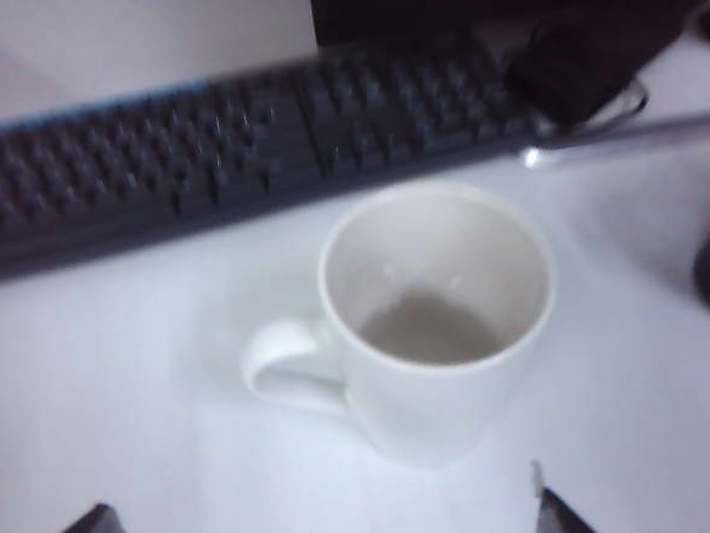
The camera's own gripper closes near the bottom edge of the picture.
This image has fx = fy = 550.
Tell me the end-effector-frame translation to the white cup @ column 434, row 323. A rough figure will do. 4 centimeters right, 7 centimeters down and 18 centimeters forward
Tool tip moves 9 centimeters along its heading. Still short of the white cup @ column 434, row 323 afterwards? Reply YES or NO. YES
